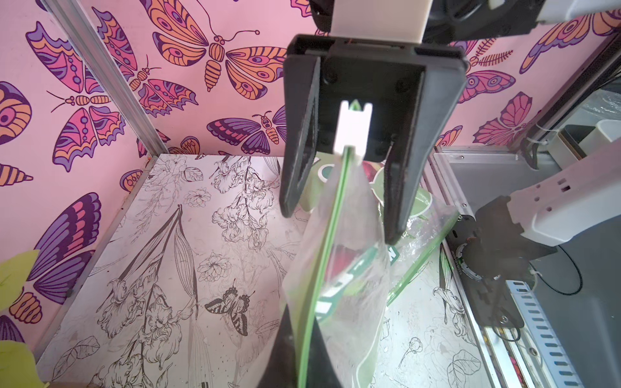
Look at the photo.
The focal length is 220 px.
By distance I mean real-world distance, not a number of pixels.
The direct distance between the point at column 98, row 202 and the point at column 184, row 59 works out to 0.351 metres.
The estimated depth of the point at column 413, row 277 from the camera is 0.413 metres.
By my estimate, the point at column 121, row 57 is 0.473 metres from the camera.
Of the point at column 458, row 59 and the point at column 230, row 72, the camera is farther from the point at column 230, row 72.
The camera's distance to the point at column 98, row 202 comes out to 0.480 metres.
